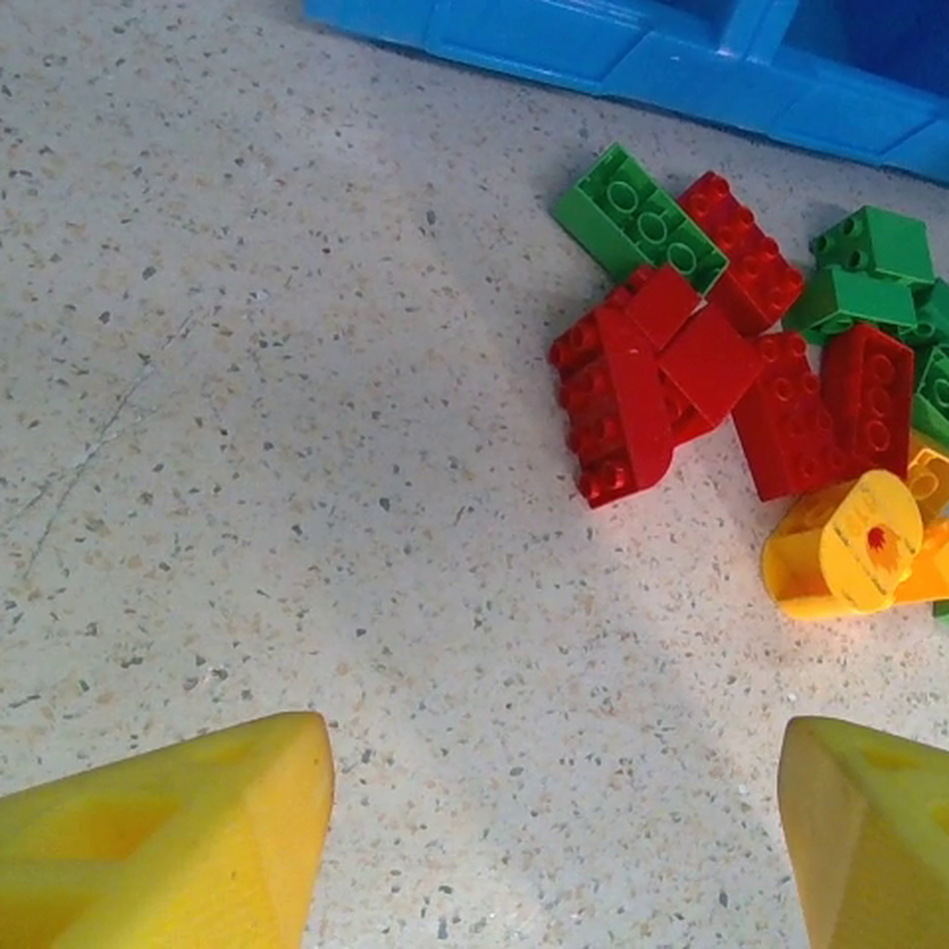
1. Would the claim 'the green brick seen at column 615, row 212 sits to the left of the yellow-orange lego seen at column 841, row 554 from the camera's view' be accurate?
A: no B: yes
B
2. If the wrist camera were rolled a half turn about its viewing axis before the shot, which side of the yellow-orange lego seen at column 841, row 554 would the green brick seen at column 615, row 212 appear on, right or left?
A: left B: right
B
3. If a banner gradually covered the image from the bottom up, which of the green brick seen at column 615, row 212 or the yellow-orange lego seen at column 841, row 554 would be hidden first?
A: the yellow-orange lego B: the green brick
A
